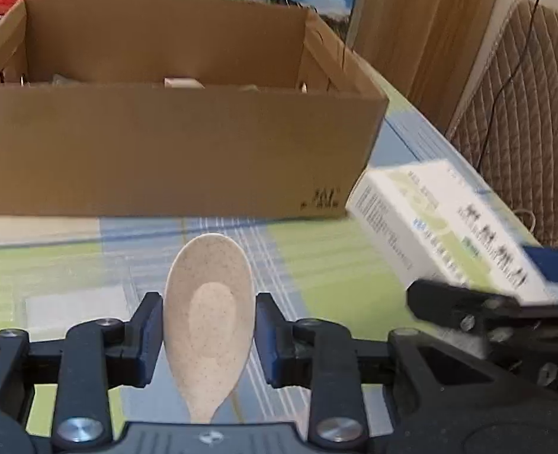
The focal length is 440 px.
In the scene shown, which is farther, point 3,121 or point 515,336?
point 3,121

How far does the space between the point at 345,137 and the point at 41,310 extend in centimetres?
26.2

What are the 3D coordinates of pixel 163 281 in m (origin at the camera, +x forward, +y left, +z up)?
(0.321, 0.085, -0.042)

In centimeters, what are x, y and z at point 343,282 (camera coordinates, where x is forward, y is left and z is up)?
(35.8, -5.4, -4.5)

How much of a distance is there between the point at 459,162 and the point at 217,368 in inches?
19.07

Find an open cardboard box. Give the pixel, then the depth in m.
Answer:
[166,127], 0.295 m

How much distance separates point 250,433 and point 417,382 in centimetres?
3.4

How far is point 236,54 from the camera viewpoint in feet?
1.57

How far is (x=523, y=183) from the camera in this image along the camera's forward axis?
848mm

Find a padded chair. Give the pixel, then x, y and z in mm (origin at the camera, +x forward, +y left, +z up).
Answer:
[557, 127], at (755, -578, 185)

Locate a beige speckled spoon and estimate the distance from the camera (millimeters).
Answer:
(208, 317), 149 millimeters

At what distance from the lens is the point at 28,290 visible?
0.929 feet

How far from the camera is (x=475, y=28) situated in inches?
36.12

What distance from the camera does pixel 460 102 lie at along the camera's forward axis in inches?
42.19

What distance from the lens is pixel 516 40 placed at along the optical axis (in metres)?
0.80

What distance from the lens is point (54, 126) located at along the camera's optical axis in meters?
0.27

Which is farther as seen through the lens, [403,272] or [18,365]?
[403,272]

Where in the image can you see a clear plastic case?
(77, 308)

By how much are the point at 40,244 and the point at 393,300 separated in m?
0.29

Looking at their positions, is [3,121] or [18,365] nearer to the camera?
[18,365]

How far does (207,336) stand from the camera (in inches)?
5.78
